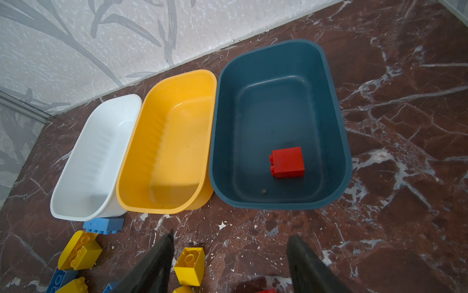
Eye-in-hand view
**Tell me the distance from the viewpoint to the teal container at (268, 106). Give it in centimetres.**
That's 30.3 centimetres.

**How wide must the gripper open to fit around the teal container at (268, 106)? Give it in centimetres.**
16.4 centimetres or so.

